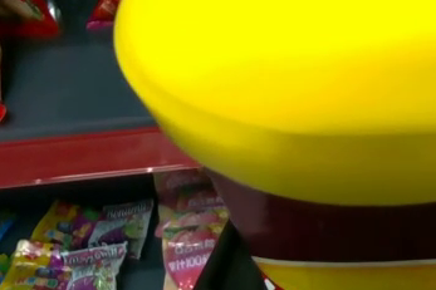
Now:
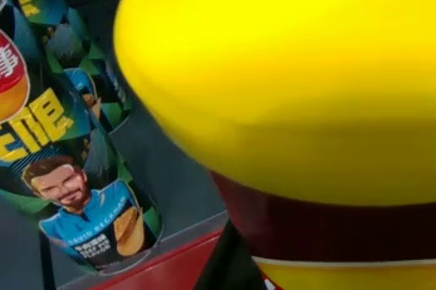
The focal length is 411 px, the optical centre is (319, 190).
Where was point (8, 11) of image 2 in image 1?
out of view
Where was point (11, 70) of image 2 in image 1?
out of view
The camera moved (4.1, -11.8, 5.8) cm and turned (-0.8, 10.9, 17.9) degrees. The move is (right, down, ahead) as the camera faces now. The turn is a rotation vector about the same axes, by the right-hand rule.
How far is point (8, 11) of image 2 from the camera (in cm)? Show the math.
Same point in image 1: out of view, so can't triangulate
Depth ≈ 16.0 cm
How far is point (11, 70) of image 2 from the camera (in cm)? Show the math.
Same point in image 1: out of view, so can't triangulate
Depth ≈ 16.5 cm
